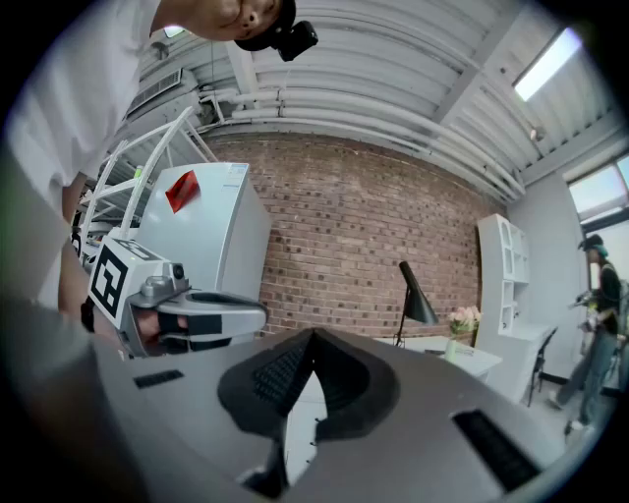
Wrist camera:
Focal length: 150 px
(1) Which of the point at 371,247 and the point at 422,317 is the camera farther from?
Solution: The point at 371,247
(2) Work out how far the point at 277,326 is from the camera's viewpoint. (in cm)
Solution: 97.6 cm
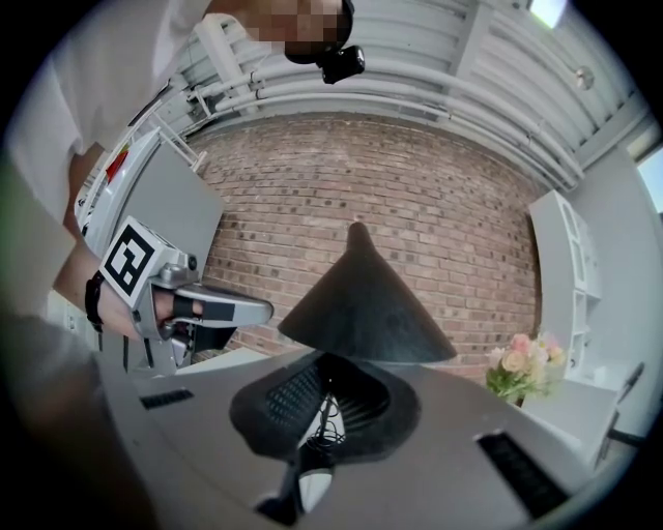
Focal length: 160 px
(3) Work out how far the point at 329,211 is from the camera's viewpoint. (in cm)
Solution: 80.3 cm
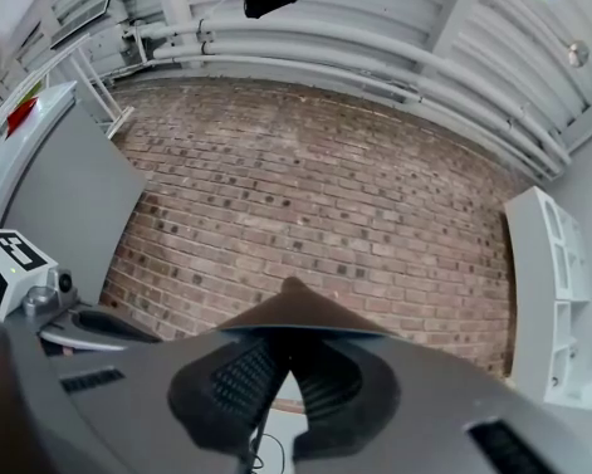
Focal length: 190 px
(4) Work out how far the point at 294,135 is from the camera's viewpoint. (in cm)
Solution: 97.4 cm
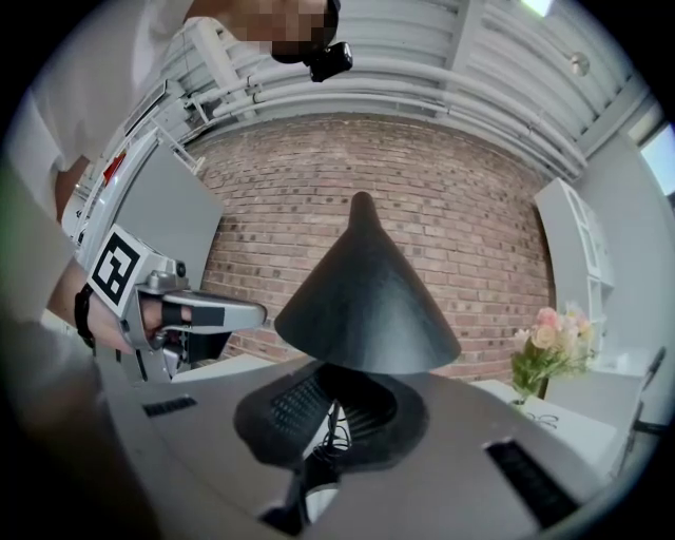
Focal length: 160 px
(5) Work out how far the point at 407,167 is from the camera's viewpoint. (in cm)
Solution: 83.0 cm
